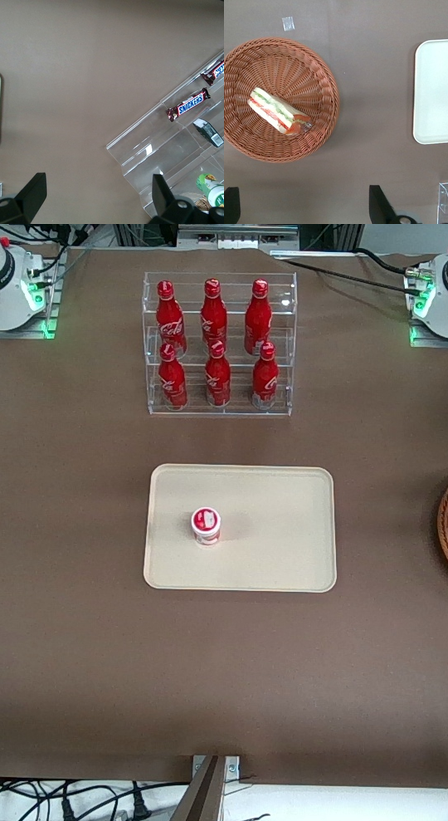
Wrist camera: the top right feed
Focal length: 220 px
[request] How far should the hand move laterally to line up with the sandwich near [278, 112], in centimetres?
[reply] Around 7.1 cm to the left.
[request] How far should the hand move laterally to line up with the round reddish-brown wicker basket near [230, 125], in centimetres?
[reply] Around 20.2 cm to the left.
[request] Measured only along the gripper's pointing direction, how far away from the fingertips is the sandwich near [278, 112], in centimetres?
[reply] 30.3 cm or so.
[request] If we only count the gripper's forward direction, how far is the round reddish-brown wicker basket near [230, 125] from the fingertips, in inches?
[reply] 14.4 in ahead.
